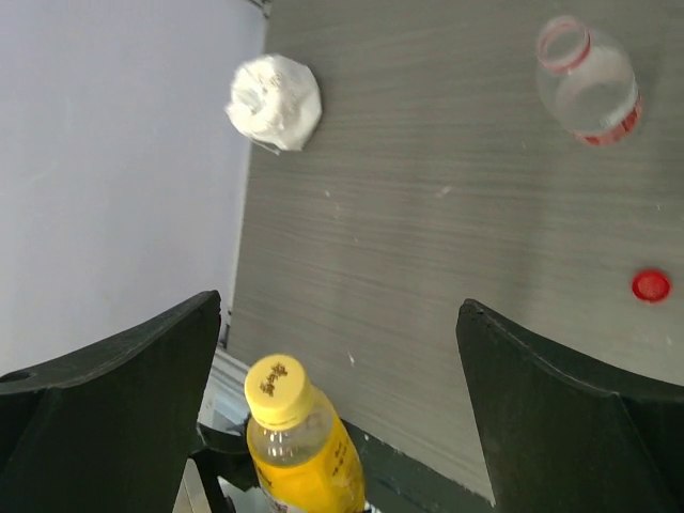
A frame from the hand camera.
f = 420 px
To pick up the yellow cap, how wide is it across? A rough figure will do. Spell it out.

Three centimetres.

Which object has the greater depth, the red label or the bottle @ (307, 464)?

The red label.

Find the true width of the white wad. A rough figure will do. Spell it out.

Fifteen centimetres.

